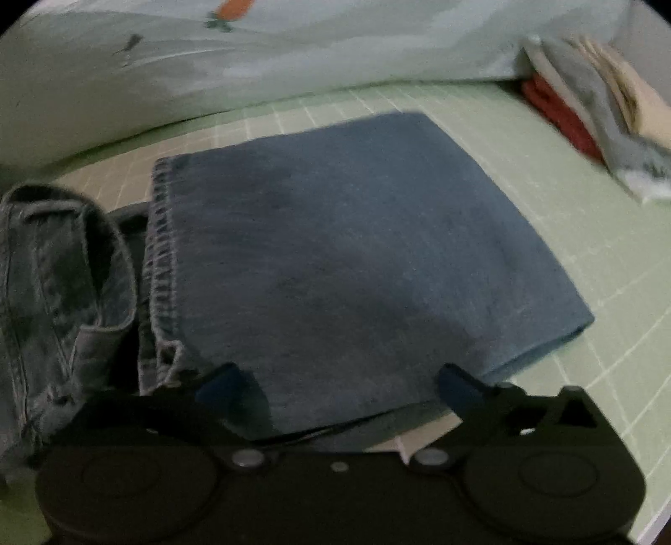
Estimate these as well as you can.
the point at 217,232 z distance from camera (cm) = 18.3
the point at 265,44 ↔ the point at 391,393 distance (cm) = 36.8
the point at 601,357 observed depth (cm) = 16.3
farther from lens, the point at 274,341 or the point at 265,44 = point at 265,44
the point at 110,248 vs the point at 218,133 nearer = point at 110,248
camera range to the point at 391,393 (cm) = 14.1
